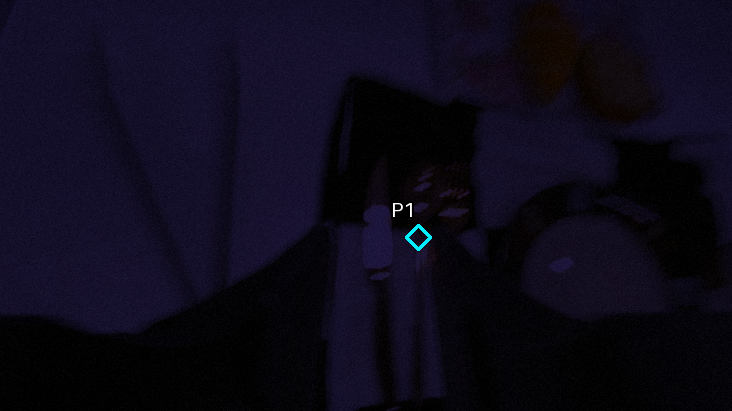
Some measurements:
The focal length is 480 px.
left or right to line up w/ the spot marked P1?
Right.

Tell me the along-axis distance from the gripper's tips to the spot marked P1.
Approx. 154 millimetres.

